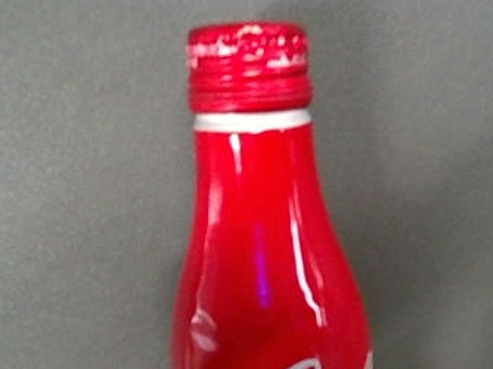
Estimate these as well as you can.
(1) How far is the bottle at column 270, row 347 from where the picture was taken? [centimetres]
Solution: Roughly 11.9 cm.
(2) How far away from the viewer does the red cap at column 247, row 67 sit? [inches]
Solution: 4.4 in from the camera.
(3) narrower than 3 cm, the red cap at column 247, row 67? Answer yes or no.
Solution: yes
